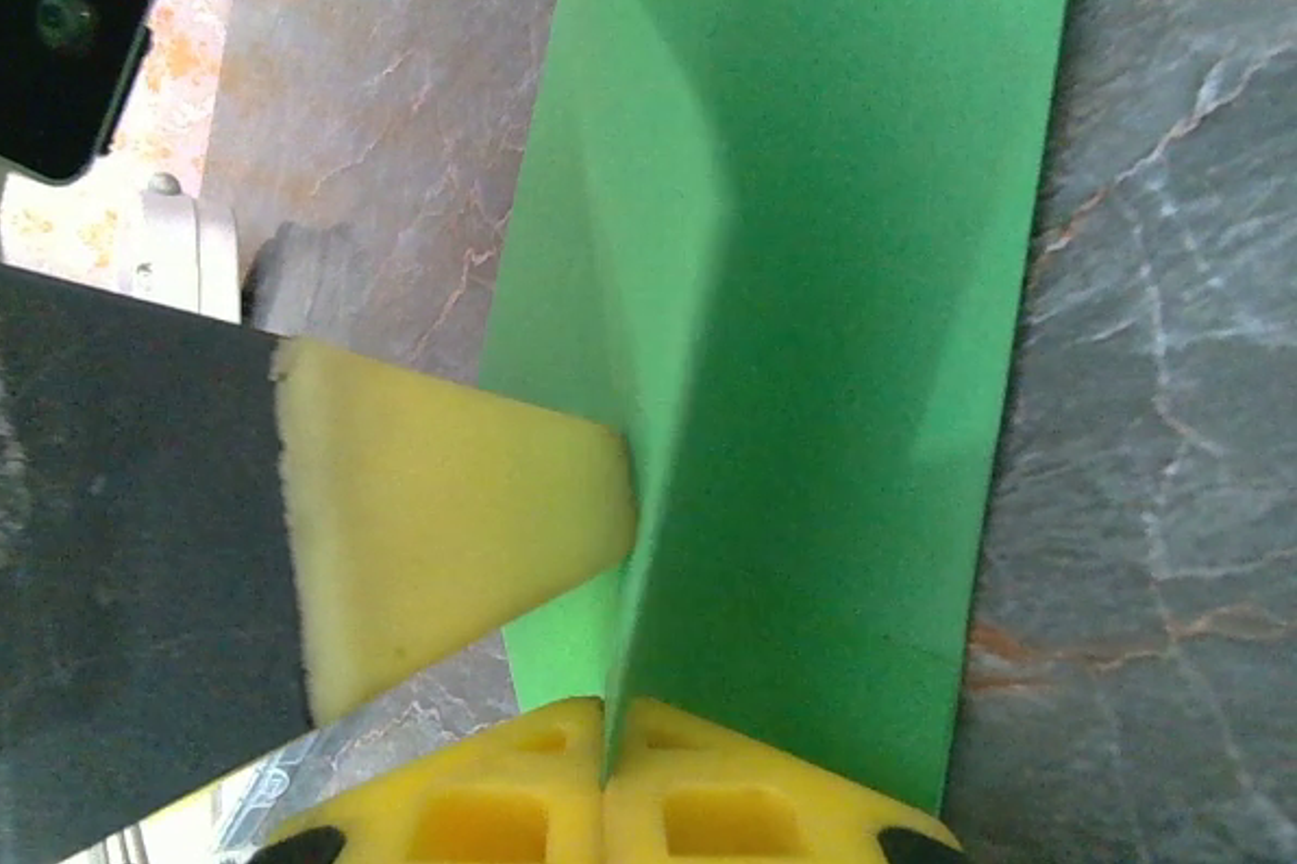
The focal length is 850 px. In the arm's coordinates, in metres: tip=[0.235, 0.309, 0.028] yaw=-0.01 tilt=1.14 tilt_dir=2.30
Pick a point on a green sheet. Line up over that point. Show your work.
Green sheet: pixel (767, 251)
Where the gripper would land: (612, 737)
Gap right in the picture ≈ 0.022 m
Gap up in the picture ≈ 0.051 m
Picture right, in the arm's axes = (cos(yaw), sin(yaw)) = (cos(-0.01), sin(-0.01)) = (1.000, -0.010)
Picture up, in the arm's axes = (-sin(yaw), cos(yaw)) = (0.010, 1.000)
Move = gap right × picture right + gap up × picture up = 0.022 × (1.000, -0.010) + 0.051 × (0.010, 1.000) = (0.023, 0.051) m
New position = tip + move = (0.235, 0.309) + (0.023, 0.051) = (0.258, 0.360) m
Length of the move = √(0.023² + 0.051²) = 0.056 m
Lined up to begin with (within 0.02 m)? 0.056 ≥ 0.02, so no
